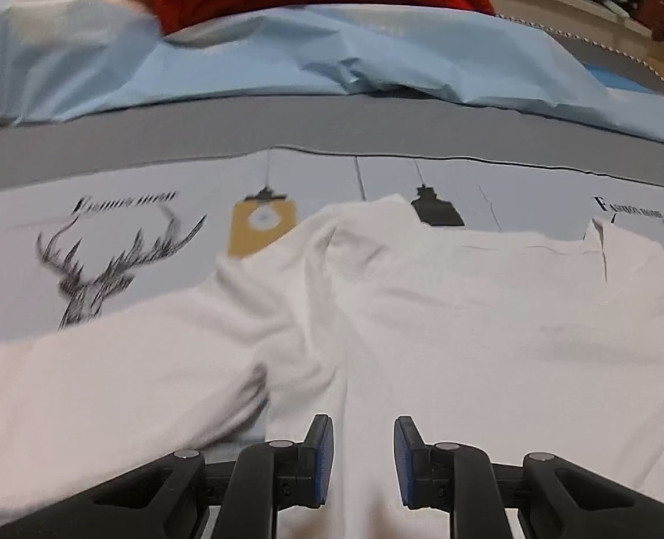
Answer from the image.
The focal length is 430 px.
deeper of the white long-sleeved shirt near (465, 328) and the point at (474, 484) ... the white long-sleeved shirt near (465, 328)
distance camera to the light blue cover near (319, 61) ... 0.586 m
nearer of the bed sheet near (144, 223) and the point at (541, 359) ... the point at (541, 359)
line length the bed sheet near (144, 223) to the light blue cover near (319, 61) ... 0.359 m
